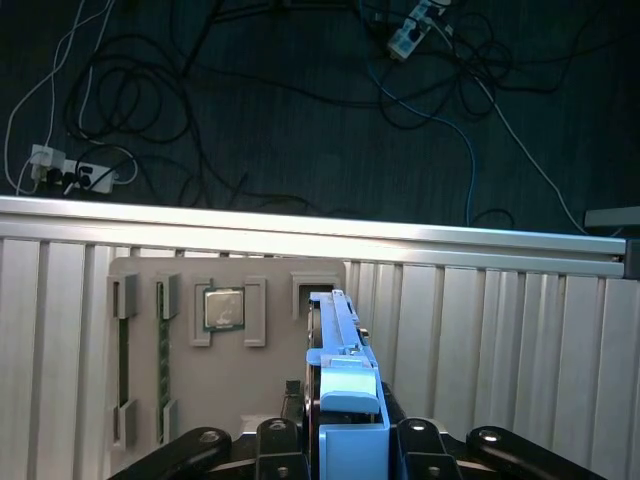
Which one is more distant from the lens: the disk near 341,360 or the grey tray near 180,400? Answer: Between the grey tray near 180,400 and the disk near 341,360, the one that lies farther from the camera is the grey tray.
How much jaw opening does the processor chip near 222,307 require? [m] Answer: The processor chip near 222,307 is approximately 0.035 meters in width.
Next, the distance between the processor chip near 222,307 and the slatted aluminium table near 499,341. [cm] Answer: Measured in 3D, the distance from the processor chip near 222,307 to the slatted aluminium table near 499,341 is 25.9 centimeters.
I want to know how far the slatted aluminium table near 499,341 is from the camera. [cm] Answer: Seen from the camera, the slatted aluminium table near 499,341 lies at a depth of 37.2 centimeters.
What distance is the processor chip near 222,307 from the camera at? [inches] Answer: The processor chip near 222,307 has a depth from the camera of 13.4 inches.
